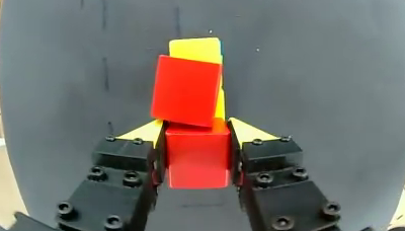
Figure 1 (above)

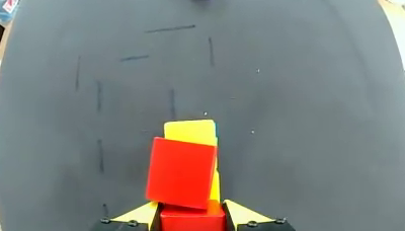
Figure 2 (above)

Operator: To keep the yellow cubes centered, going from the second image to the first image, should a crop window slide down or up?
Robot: up
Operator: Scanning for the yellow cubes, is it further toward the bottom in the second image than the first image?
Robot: yes
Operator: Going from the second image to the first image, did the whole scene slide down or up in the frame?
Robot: up
